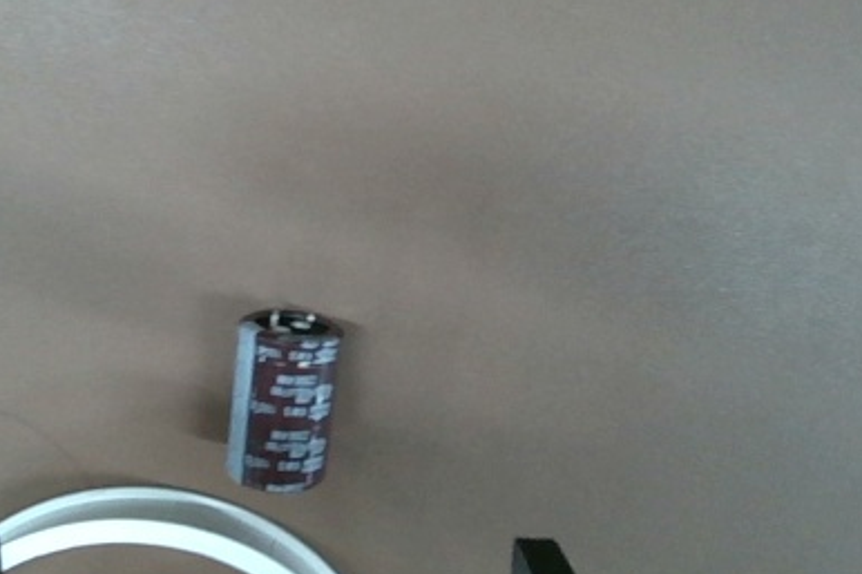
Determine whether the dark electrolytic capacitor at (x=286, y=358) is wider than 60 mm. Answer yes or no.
no
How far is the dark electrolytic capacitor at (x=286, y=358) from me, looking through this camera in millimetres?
237 mm
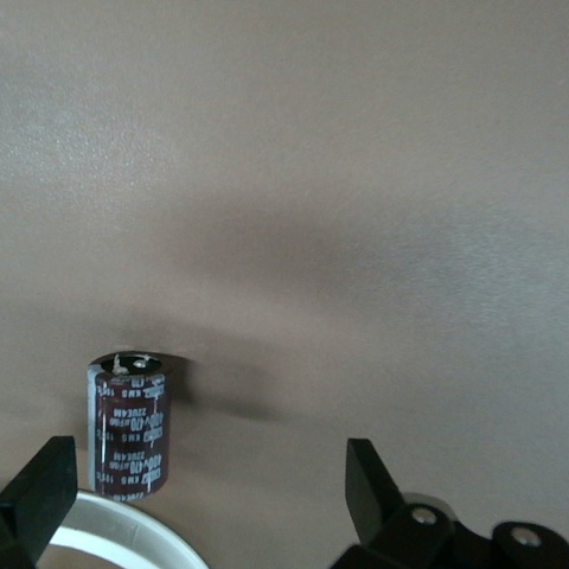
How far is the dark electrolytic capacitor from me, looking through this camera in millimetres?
154 mm
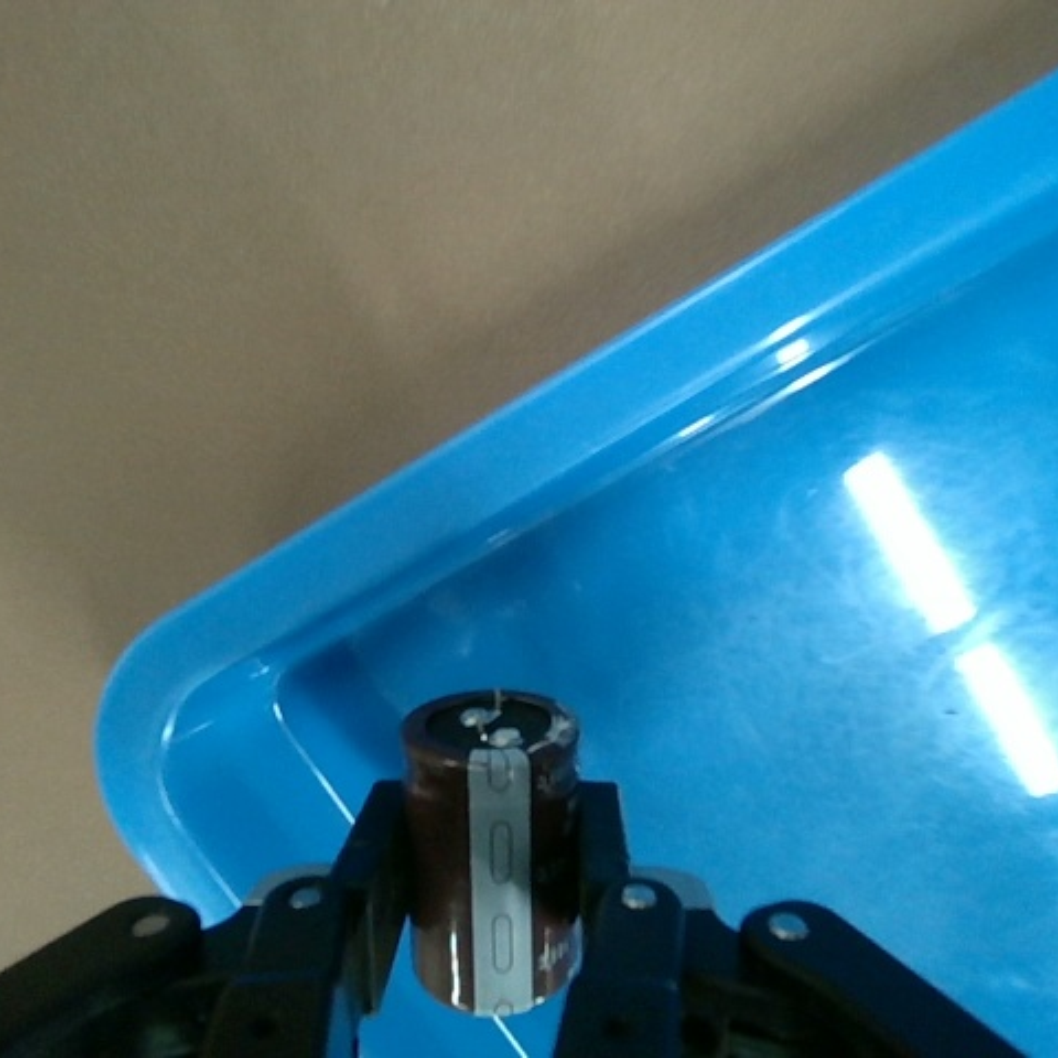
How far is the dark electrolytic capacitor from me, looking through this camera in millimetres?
129 mm
